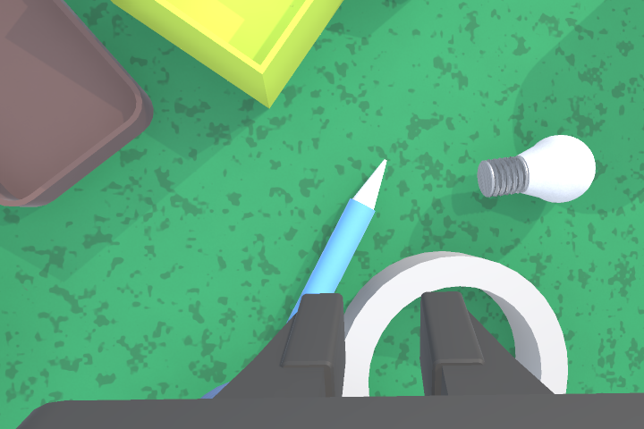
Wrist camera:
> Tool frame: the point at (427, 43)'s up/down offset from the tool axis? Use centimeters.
up by 6.8cm
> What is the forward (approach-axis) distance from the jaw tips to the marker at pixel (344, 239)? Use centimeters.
approximately 8.4cm
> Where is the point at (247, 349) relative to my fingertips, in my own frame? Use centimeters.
left by 5.8cm / down by 5.8cm / forward by 7.3cm
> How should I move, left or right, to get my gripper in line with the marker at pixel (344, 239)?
left
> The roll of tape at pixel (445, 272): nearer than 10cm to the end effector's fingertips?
yes
